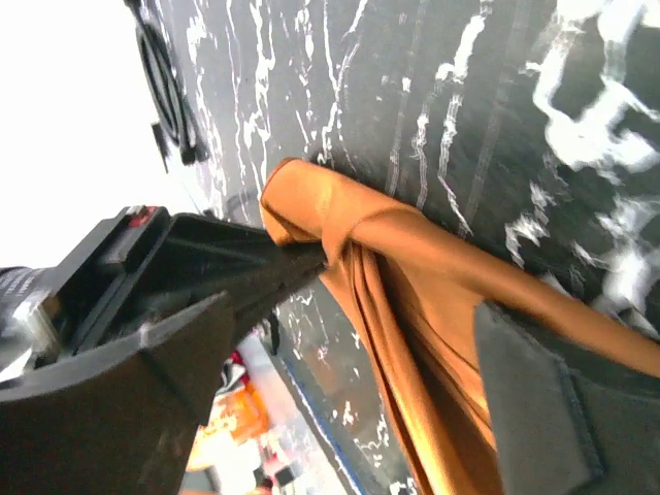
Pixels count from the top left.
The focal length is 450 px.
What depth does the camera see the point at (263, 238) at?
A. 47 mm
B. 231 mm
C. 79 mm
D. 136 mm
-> B. 231 mm
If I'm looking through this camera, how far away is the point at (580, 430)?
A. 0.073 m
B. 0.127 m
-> A. 0.073 m
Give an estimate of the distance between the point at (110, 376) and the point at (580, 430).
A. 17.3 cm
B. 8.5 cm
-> B. 8.5 cm
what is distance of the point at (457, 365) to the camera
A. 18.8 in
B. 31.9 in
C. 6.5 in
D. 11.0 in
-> C. 6.5 in
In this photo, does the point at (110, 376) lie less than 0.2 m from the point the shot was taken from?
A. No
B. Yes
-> B. Yes
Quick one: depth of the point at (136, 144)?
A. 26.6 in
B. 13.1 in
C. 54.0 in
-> A. 26.6 in
